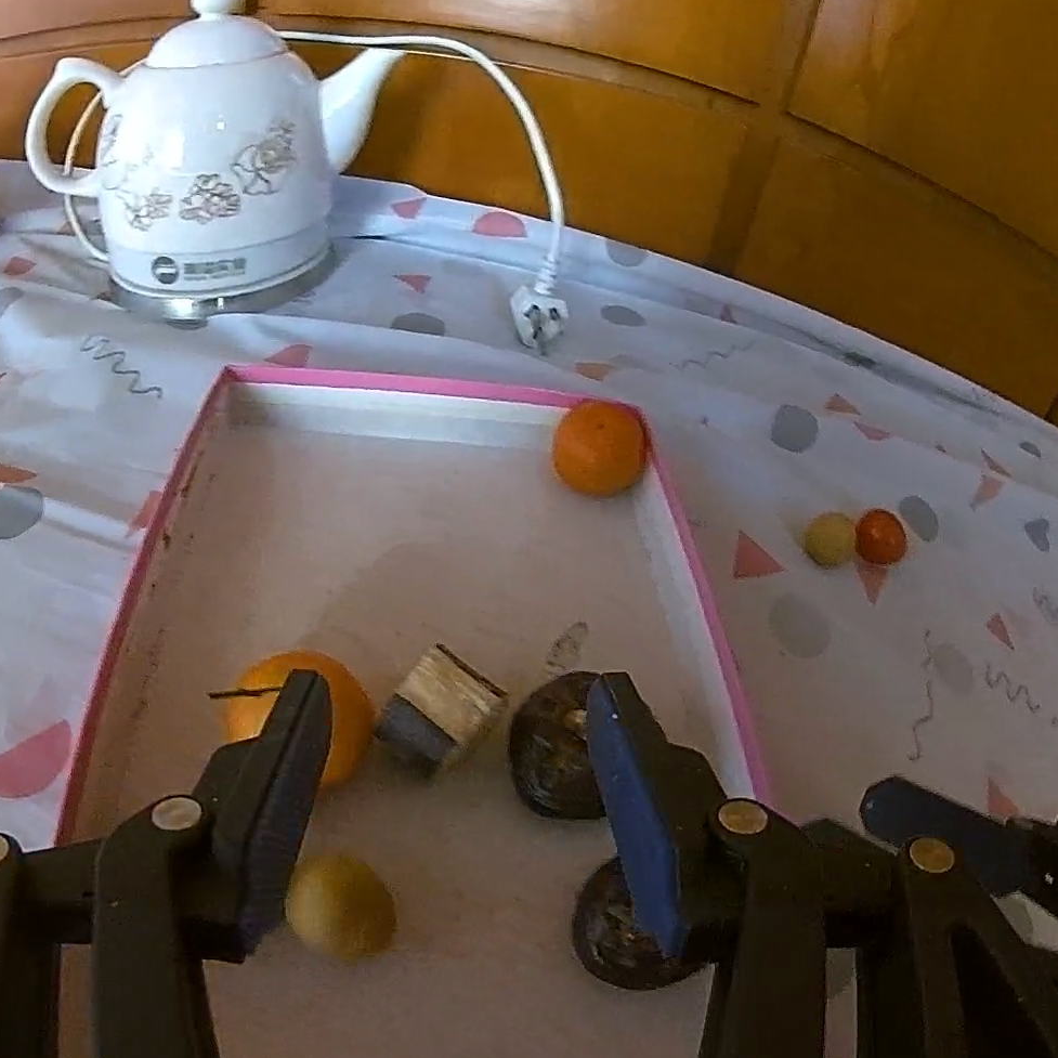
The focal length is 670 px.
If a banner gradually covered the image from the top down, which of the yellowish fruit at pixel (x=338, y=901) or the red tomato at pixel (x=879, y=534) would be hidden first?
the red tomato
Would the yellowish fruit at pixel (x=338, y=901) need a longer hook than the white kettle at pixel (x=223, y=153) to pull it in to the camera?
no
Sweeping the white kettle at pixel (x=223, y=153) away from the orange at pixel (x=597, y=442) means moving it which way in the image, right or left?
left
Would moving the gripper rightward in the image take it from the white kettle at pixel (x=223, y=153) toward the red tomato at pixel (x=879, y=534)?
yes
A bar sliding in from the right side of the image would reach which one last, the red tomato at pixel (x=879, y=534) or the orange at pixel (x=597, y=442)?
the orange
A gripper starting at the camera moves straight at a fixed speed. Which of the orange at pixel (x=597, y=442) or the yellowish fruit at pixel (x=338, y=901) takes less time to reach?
the yellowish fruit
